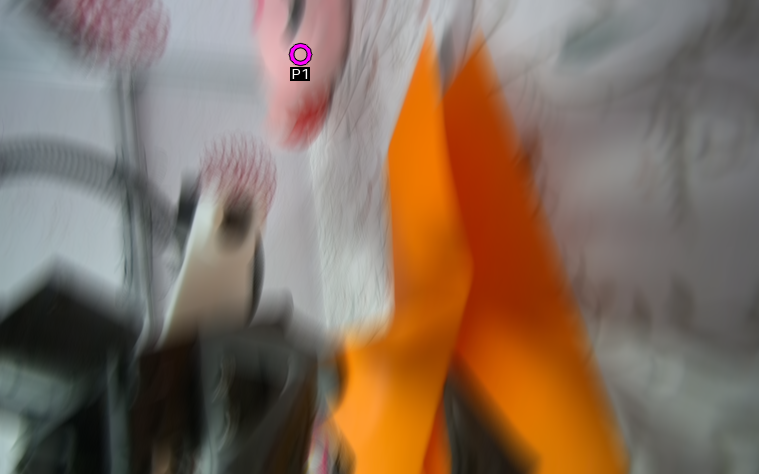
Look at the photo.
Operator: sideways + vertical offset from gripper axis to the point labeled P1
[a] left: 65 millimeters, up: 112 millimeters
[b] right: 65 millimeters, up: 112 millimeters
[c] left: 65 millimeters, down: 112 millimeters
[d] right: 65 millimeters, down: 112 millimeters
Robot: [a]
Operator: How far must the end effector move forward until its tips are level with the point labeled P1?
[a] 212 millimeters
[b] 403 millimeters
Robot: [a]
